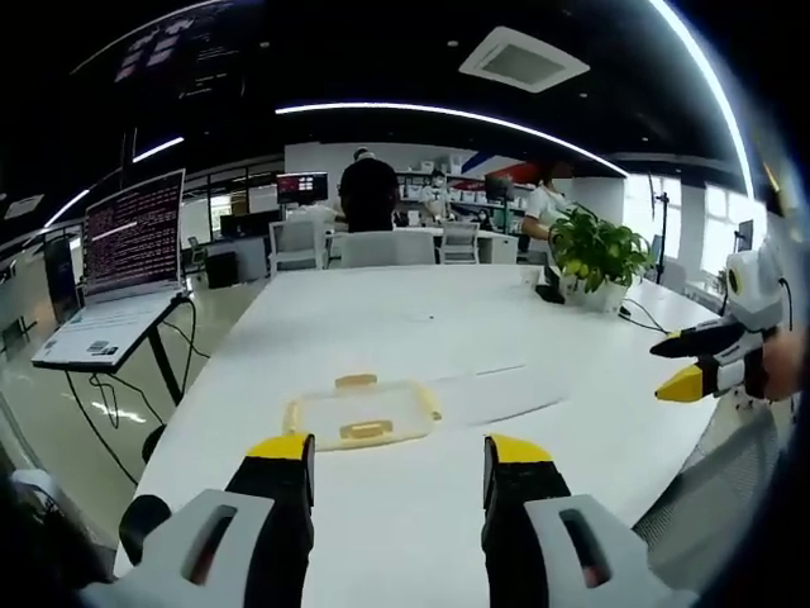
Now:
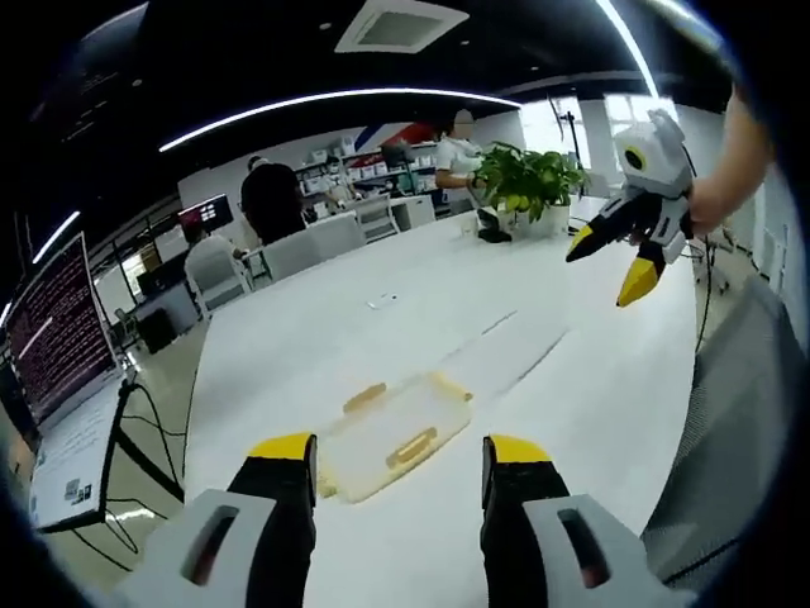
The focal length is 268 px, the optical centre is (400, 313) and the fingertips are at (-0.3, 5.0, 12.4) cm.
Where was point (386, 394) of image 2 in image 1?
[373, 386]
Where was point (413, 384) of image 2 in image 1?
[398, 388]
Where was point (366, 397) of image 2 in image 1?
[357, 380]
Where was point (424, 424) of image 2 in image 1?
[384, 417]
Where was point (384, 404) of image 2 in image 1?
[365, 393]
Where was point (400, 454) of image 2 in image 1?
[353, 428]
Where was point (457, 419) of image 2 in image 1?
[417, 429]
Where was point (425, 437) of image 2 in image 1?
[380, 426]
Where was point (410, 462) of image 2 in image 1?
[359, 441]
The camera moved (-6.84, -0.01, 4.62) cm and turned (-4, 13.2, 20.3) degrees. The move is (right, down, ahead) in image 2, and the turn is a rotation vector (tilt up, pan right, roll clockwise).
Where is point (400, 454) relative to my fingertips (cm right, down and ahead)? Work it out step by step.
Match in image 1: (353, 428)
Lens distortion: small
With the camera's turn undone = (353, 428) rotated by (4, -13.2, -20.3) degrees = (331, 432)
Parallax in x = 331 - 400 = -69 px
Pixels from centre = 331 - 400 = -69 px
Depth = (focal length * move right - pixels from centre * move ahead) / parallax = (268 * (-6.84) - (-69) * 4.62) / (-69) = (-1833.12 - (-318.78)) / (-69) = -1514.34 / (-69) = 21.9 cm
Right of the camera: about 0.0 cm
Down from the camera: about 12.6 cm
From the fingertips = (right, down, depth) - fingertips = (0.0, 12.6, 21.9) - (-0.3, 5.0, 12.4) = (0.3, 7.6, 9.5) cm
Between the fingers? no
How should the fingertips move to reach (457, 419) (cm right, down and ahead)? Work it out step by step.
Match in image 1: (417, 429)
Lens distortion: small
With the camera's turn undone = (417, 429) rotated by (4, -13.2, -20.3) degrees = (392, 405)
Parallax in x = 392 - 457 = -65 px
Pixels from centre = 392 - 400 = -8 px
Depth = (focal length * move right - pixels from centre * move ahead) / parallax = (268 * (-6.84) - (-8) * 4.62) / (-65) = (-1833.12 - (-36.96)) / (-65) = -1796.16 / (-65) = 27.6 cm
Right of the camera: about 6.3 cm
Down from the camera: about 11.7 cm
From the fingertips = (right, down, depth) - fingertips = (6.3, 11.7, 27.6) - (-0.3, 5.0, 12.4) = (6.6, 6.7, 15.2) cm
Between the fingers? no
